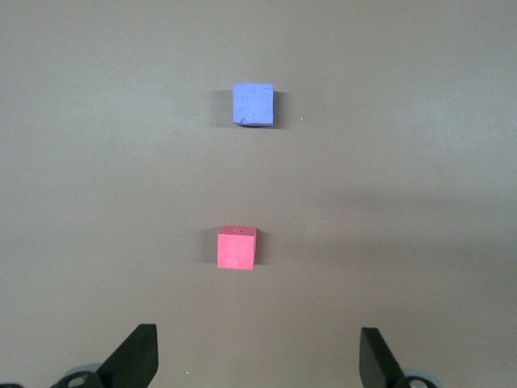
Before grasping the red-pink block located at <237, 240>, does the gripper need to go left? Yes
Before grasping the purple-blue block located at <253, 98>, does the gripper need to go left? Yes
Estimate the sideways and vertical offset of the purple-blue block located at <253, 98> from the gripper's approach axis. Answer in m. Left by 0.032 m, up by 0.211 m
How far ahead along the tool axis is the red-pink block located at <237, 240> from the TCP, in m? 0.404 m
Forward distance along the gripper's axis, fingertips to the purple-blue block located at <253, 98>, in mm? 380 mm
